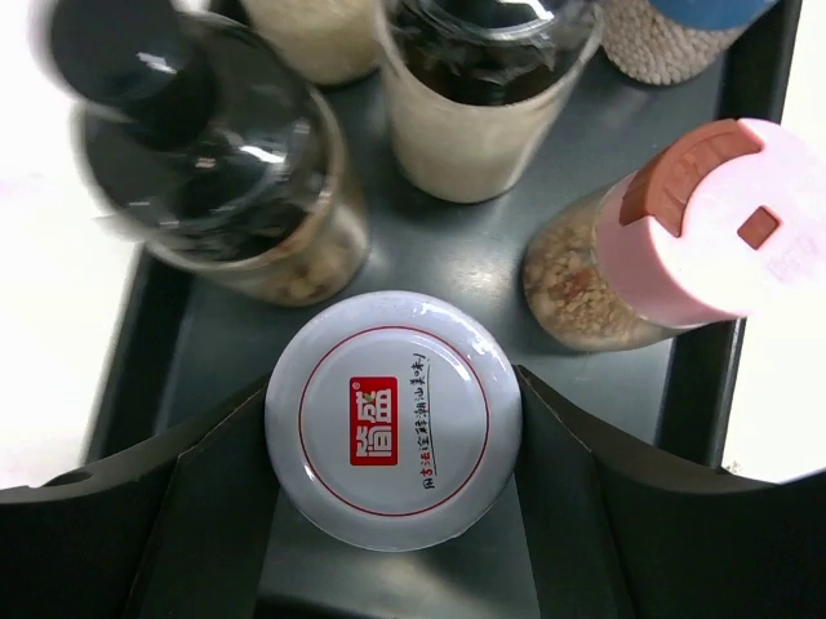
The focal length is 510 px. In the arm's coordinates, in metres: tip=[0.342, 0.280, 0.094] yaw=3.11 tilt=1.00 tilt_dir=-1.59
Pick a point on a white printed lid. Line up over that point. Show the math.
White printed lid: pixel (394, 418)
Where the gripper would land: (398, 379)
Offset right in the image ≈ 0.001 m
Offset up in the image ≈ -0.009 m
Image right, in the arm's axes = (cos(yaw), sin(yaw)) = (cos(3.11), sin(3.11)) = (-1.000, 0.032)
Image up, in the arm's axes = (-sin(yaw), cos(yaw)) = (-0.032, -1.000)
Move = offset right · image right + offset up · image up = 0.001 · (-1.000, 0.032) + (-0.009) · (-0.032, -1.000) = (-0.001, 0.009) m
New position = tip + move = (0.342, 0.280) + (-0.001, 0.009) = (0.341, 0.289) m
Length of the move = √((-0.001)² + 0.009²) = 0.009 m
Already lined up (within 0.02 m)? 0.009 < 0.02, so yes
